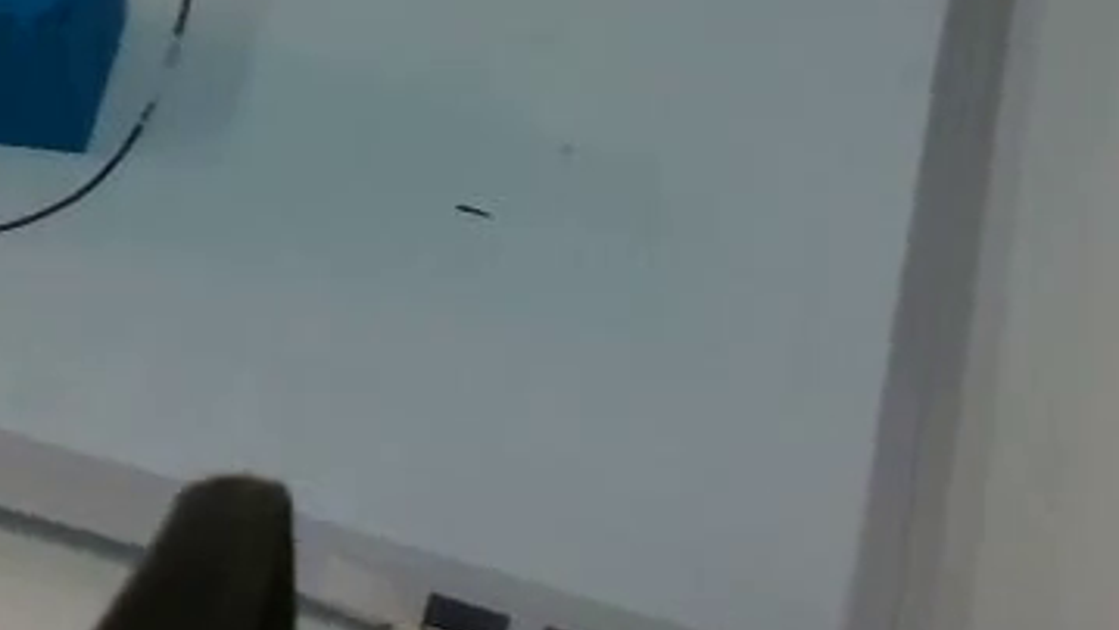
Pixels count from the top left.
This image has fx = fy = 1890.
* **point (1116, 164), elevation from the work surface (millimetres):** 0
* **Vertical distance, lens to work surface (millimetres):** 384
